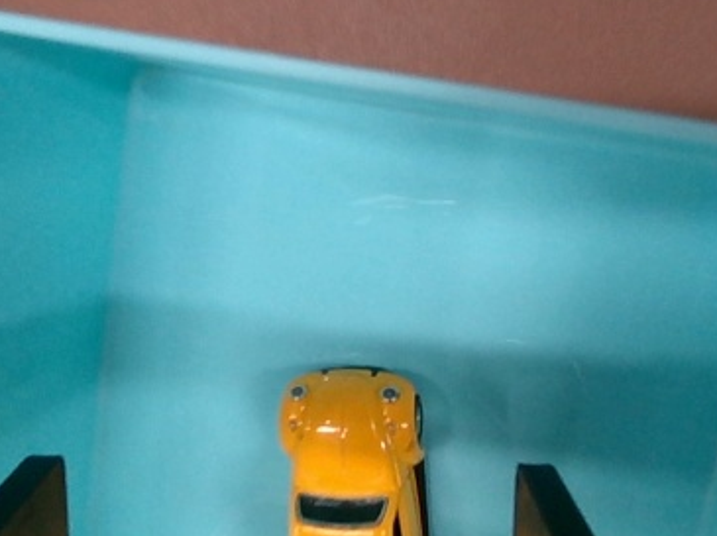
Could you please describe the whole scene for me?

A yellow-orange toy car sits inside a light blue container, partly cut off by the bottom edge of the photo. Two dark gripper fingers show at the bottom, one on each side of the car. A reddish-brown surface is visible beyond the container's rim at the top.

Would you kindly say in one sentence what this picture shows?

It shows a yellow-orange toy car in a light blue container, with two dark gripper fingers at the bottom of the view.

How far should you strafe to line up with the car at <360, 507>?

right 0.016 m

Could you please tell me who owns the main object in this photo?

I'm sorry, but the photo can't tell me who owns it.

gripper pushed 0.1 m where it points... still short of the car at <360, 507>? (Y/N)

N

